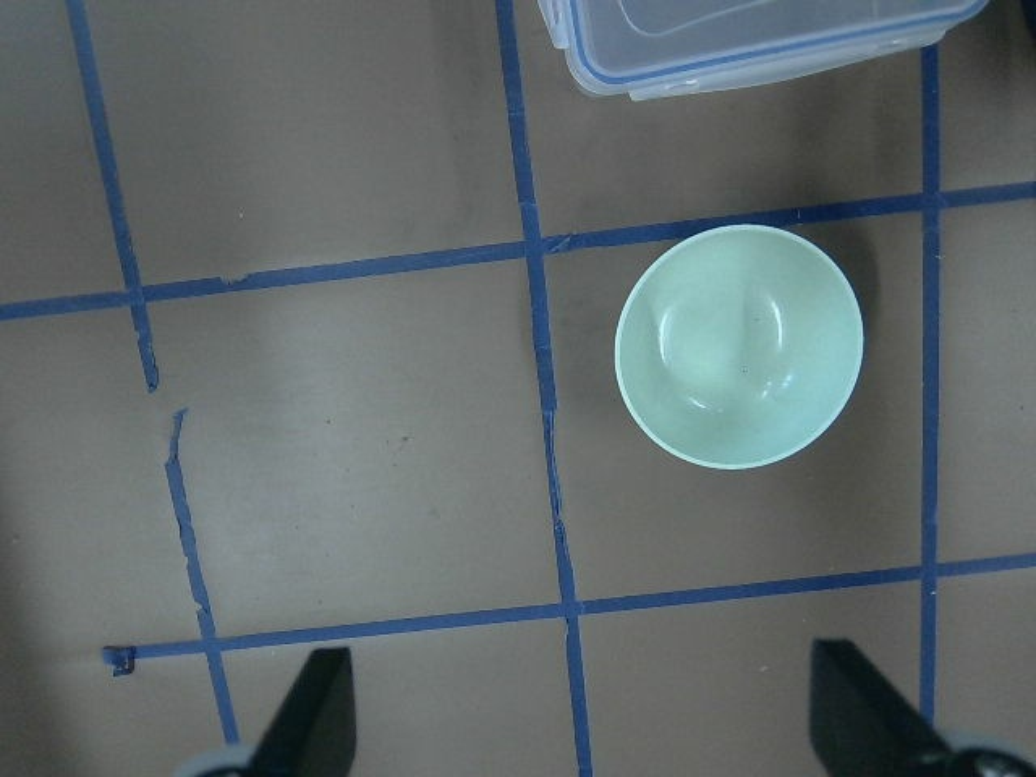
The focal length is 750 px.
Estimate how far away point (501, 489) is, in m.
0.49
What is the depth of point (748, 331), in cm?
45.8
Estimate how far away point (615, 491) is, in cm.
48.7
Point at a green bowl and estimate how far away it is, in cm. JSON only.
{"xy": [738, 339], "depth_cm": 45.9}
